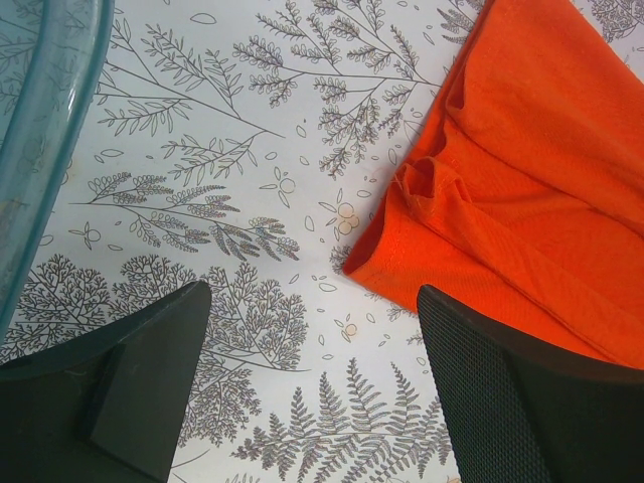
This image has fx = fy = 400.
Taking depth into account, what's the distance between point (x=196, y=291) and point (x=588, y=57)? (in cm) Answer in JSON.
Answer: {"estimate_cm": 28.3}
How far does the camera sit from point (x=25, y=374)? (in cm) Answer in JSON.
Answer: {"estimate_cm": 6.3}
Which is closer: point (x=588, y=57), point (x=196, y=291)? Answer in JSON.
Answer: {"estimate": "point (x=196, y=291)"}
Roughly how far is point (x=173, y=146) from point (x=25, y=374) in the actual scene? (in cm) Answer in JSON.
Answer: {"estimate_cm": 14.5}
